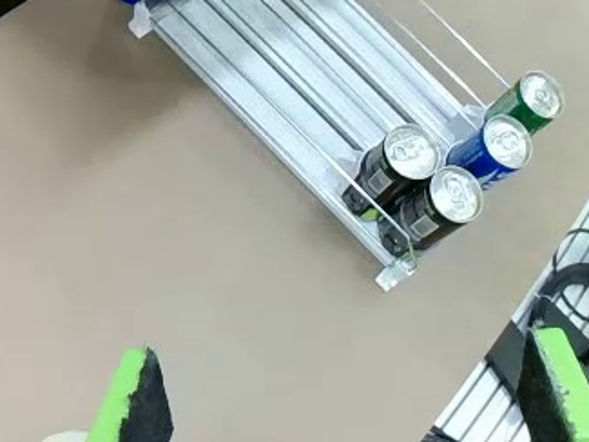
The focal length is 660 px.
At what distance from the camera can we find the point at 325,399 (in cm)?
59.0

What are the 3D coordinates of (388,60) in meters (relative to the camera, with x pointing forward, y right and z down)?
(0.722, 0.107, -0.181)

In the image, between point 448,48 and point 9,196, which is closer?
point 9,196

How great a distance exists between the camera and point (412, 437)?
60.2 cm

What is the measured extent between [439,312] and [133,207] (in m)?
0.318

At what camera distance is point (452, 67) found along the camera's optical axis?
754 mm

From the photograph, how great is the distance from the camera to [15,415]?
1.666 ft

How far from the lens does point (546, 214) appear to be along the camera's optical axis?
728 mm

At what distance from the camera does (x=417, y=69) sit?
729mm

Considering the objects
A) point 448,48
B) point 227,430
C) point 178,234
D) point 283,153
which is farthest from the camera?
point 448,48

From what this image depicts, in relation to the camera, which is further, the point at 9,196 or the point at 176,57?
the point at 176,57

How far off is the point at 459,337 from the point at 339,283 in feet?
0.454

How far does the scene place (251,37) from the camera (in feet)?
2.226

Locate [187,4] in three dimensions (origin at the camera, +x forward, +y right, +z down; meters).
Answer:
(0.671, -0.115, -0.231)

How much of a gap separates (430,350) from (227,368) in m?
0.203

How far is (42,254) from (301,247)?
0.795 ft

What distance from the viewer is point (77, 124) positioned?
23.61 inches

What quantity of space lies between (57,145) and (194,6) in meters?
0.216

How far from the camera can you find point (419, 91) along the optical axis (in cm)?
71.9

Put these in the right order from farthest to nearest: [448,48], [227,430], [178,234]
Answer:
[448,48] → [178,234] → [227,430]

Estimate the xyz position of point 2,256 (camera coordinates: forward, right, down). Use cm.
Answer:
(54.4, -25.9, 3.4)

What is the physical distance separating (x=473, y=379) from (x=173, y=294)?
0.421 meters

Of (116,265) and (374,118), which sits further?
(374,118)
